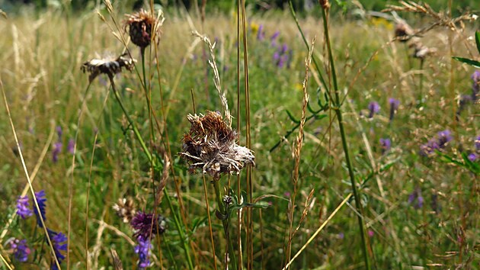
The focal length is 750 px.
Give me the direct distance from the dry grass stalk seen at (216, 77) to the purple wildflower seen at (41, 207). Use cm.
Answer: 26.5 cm.
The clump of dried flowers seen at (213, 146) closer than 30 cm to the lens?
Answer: No.
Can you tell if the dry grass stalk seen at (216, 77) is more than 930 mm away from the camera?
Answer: No.
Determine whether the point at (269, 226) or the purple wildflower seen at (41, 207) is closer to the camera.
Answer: The purple wildflower seen at (41, 207).
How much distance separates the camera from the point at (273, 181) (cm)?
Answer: 80.4 cm.
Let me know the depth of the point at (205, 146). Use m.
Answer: 0.394 m.
